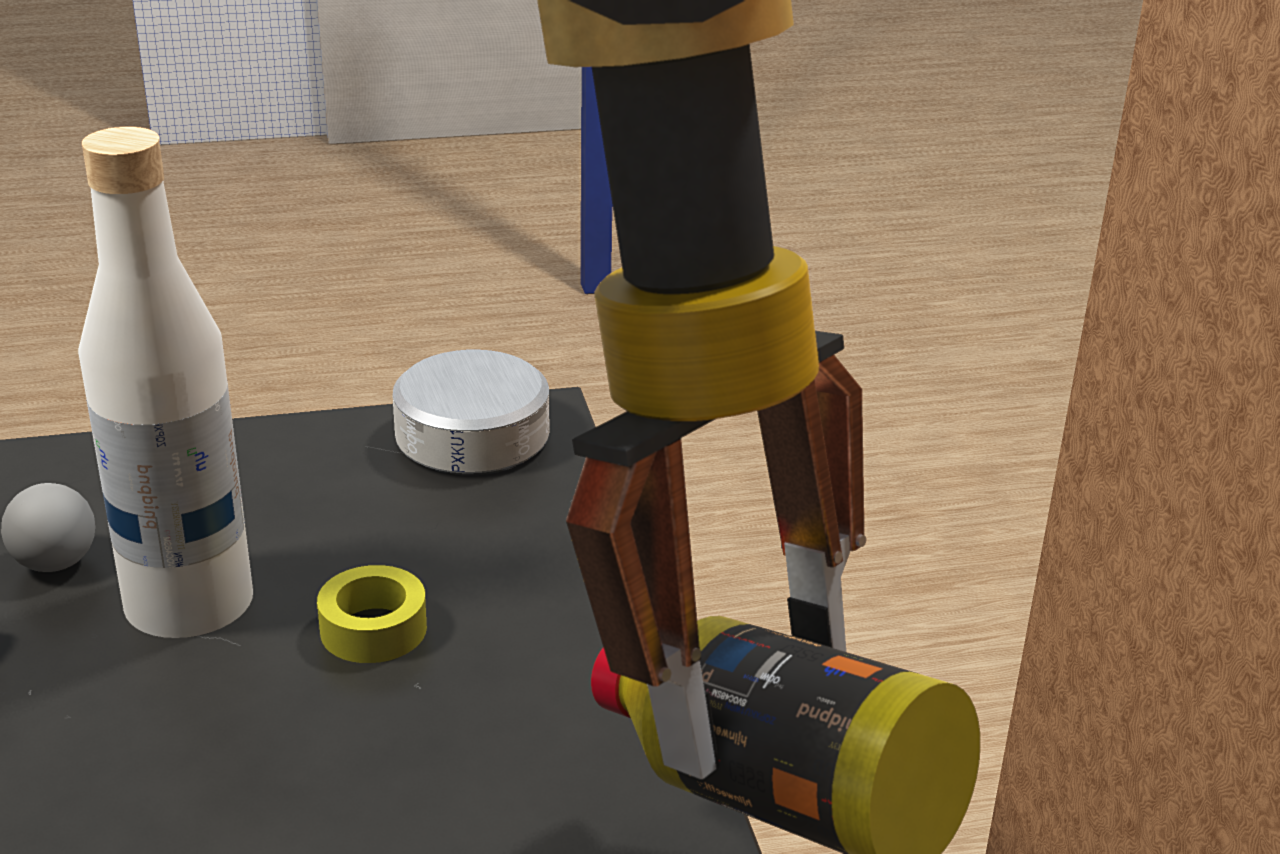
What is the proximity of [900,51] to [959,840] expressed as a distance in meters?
2.595

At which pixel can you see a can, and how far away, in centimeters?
(471, 412), 86.7 centimeters

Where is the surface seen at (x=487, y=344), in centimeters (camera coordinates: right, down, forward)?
(-24.4, -13.2, 262.1)

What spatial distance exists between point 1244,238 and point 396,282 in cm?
208.7

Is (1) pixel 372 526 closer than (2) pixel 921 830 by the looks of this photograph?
No

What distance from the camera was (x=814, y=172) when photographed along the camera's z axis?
10.717 feet

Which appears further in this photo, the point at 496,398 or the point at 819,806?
the point at 496,398

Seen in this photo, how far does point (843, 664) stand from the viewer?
56.1 cm

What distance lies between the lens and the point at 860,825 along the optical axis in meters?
0.529

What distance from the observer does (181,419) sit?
27.58 inches

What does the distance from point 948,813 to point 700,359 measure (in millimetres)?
184

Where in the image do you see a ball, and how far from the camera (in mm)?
(48, 527), 771 mm

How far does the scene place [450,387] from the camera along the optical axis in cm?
88.9

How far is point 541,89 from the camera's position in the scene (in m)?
3.367

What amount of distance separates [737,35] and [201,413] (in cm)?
33.5

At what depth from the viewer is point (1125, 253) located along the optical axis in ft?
3.203

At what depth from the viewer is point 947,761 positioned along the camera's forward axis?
55.6cm

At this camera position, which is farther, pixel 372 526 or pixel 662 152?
pixel 372 526

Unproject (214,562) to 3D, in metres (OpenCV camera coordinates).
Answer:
(-0.193, 0.062, 0.744)
